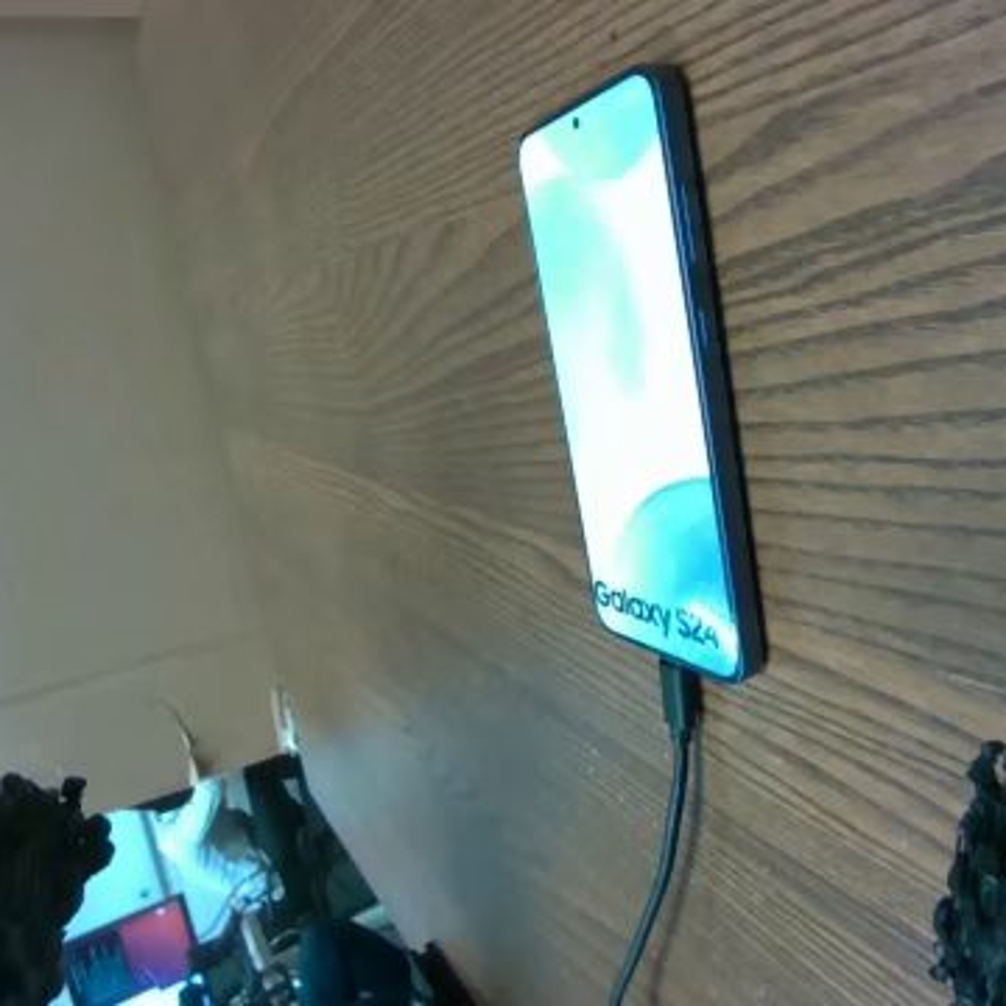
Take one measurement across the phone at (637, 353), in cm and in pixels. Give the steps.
Physical size ≈ 15.6 cm
Edge pixels: (596, 92), (688, 666)
Size in pixels = √((688 − 596)² + (666 − 92)²) = 581 px
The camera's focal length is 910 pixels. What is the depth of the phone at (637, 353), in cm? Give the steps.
Depth = focal length × physical size / size in pixels = 910 × 15.6 / 581 = 24.4 cm
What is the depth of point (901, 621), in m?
0.20
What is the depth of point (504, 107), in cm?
29.0
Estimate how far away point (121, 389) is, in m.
0.90
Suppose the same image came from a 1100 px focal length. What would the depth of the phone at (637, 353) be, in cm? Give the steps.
Depth = focal length × physical size / size in pixels = 1100 × 15.6 / 581 = 29.5 cm
